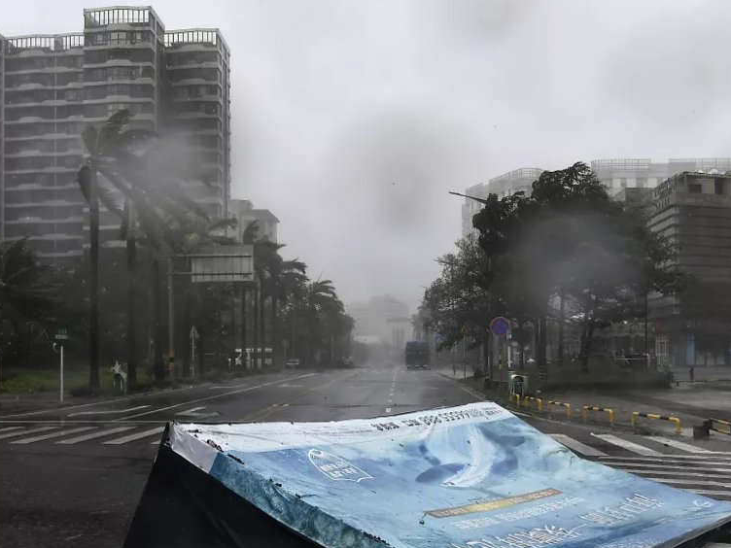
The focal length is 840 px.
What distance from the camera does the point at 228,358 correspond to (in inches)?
2961

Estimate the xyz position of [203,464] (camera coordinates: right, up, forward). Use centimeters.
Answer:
(-105, -124, 537)

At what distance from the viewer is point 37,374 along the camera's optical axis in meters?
43.2

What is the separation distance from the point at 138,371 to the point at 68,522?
45712mm

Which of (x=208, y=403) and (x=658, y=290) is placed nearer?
(x=208, y=403)

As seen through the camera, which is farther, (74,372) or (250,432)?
(74,372)

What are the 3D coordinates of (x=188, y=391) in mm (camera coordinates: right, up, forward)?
(-7898, -5217, 36796)

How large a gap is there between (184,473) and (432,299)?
4775 centimetres

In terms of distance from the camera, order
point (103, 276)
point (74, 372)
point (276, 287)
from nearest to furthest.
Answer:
point (74, 372), point (103, 276), point (276, 287)

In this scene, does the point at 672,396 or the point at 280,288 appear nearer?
the point at 672,396

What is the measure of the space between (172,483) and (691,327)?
2653 inches

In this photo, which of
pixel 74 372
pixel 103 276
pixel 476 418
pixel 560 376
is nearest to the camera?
pixel 476 418

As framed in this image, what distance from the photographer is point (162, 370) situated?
42165 millimetres

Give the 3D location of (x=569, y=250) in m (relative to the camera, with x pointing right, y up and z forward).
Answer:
(8.21, 0.96, 35.02)

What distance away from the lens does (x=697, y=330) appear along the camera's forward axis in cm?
6769

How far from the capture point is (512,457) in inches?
298

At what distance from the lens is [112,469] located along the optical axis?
11055 millimetres

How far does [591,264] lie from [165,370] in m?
22.3

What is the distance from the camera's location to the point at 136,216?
1496 inches

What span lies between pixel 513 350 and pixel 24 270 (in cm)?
4571

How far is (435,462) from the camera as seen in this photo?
22.2 feet

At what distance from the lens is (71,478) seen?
10209mm

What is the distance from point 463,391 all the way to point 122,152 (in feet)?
58.1
